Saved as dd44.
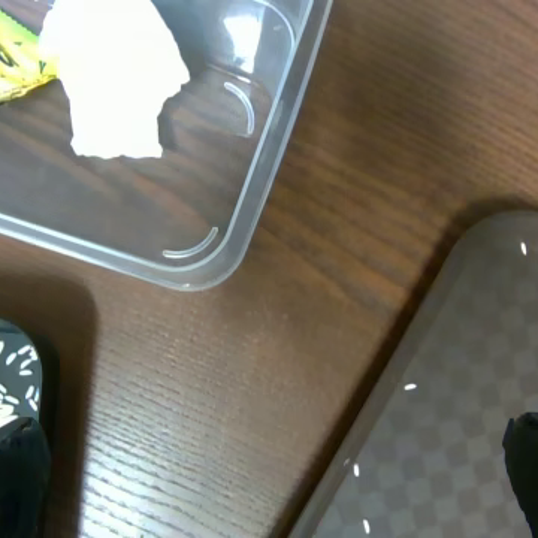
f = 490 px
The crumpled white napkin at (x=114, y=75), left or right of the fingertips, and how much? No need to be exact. 8 cm to the left to line up with the crumpled white napkin at (x=114, y=75).
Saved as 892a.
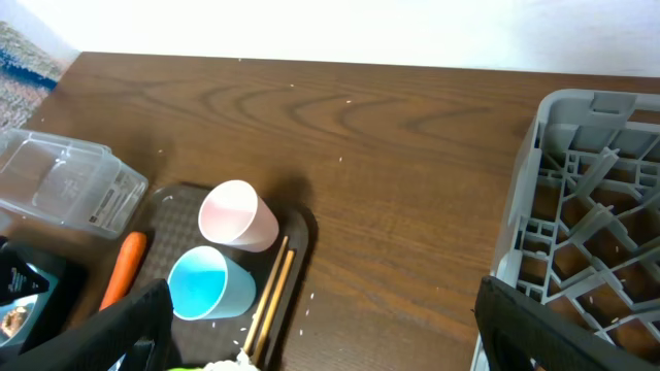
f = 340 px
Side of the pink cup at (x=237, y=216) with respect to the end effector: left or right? Should be left.
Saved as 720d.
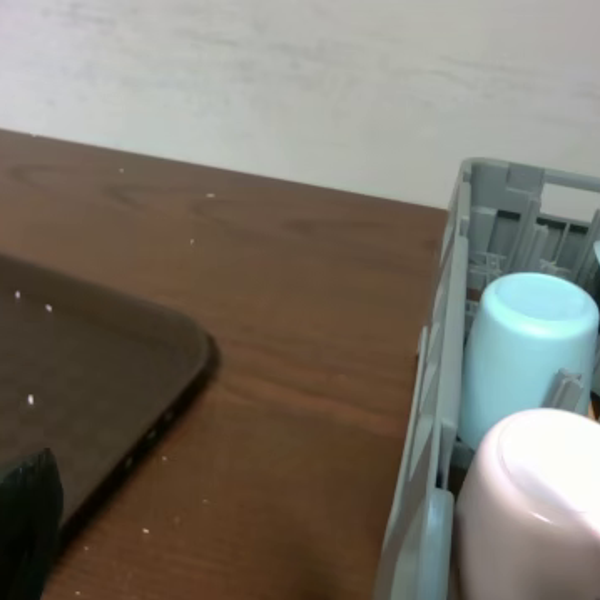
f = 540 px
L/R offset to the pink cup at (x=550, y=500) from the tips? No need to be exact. That's 6 cm to the right.
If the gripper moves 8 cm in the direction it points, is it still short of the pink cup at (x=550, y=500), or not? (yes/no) no
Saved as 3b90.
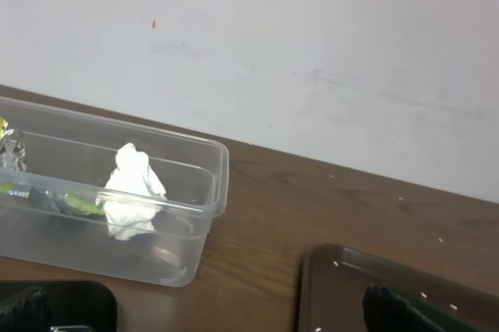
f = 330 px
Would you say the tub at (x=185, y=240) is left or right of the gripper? I'd say left.
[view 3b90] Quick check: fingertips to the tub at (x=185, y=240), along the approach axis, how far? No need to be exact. I'd say 15 cm.
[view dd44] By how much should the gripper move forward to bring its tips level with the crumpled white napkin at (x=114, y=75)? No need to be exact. That'd be 18 cm.
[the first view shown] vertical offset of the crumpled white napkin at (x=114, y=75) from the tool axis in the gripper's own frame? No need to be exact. About 5 cm up.
